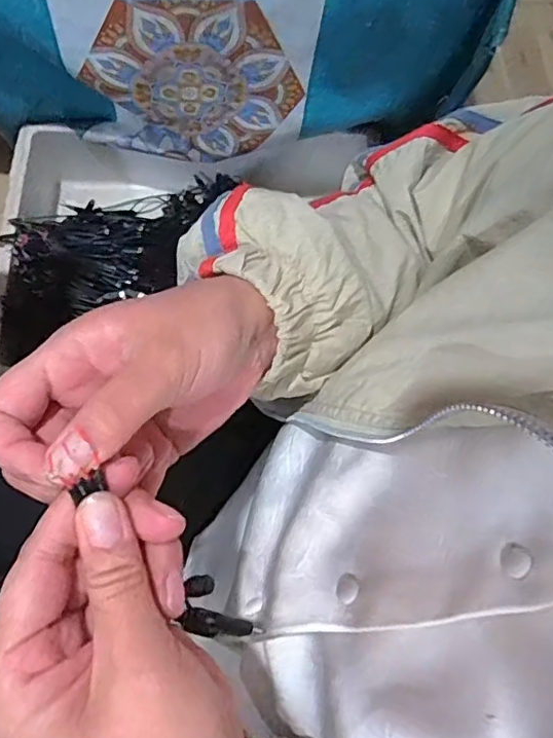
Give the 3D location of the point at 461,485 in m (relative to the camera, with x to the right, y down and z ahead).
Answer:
(0.073, 0.044, 0.254)

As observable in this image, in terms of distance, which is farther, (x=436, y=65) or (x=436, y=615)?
(x=436, y=65)

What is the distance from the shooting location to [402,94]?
0.771 metres

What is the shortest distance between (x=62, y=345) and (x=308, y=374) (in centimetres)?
12.9

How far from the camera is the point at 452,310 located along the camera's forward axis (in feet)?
0.881

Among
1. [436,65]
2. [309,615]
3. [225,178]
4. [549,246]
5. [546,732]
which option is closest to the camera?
[546,732]

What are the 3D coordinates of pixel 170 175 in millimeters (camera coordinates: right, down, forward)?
(-191, -350, 1007)

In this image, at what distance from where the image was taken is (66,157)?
97.1 cm

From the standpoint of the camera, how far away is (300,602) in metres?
0.279

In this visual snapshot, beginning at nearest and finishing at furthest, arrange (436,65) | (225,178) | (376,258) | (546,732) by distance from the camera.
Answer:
(546,732)
(376,258)
(436,65)
(225,178)

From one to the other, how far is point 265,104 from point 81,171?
39.9cm

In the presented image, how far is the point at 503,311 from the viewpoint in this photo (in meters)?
0.246

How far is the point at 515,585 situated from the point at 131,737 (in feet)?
0.448

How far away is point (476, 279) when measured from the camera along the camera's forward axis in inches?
10.44

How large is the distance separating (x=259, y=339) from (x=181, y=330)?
50 mm

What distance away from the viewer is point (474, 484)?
25.0cm

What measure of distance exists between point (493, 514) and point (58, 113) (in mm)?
839

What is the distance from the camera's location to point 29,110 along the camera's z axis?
81.4 cm

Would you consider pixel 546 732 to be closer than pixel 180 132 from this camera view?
Yes

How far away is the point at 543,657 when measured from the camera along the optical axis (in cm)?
21.8

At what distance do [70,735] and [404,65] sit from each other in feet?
2.534

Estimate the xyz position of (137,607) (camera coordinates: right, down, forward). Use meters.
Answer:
(-0.046, 0.077, 0.203)

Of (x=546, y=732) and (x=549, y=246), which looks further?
(x=549, y=246)
